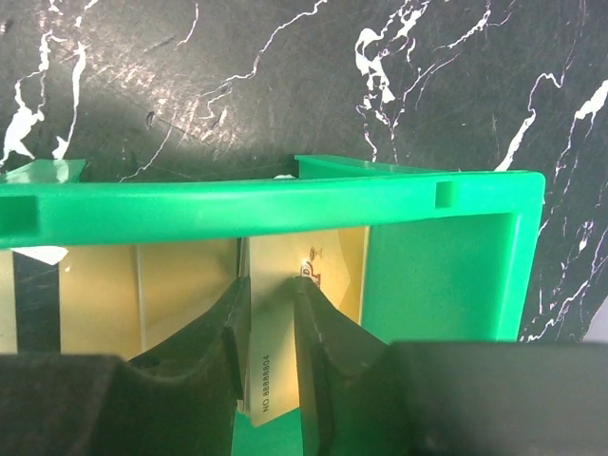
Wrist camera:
### Identify whichever of the surface at (28,282) and the surface at (565,39) lies farther from the camera.
the surface at (565,39)

### Identify whichever of the surface at (572,231) and the surface at (355,180) lies farther from the camera.
the surface at (572,231)

### Identify whichever of the surface at (494,61) and the surface at (256,265) lies farther from the camera.
the surface at (494,61)

### Find the distance between the surface at (181,64) and the camera. Use m.
0.141 m

### How far is the surface at (181,64) away from the surface at (355,180)? Use m.
0.088 m

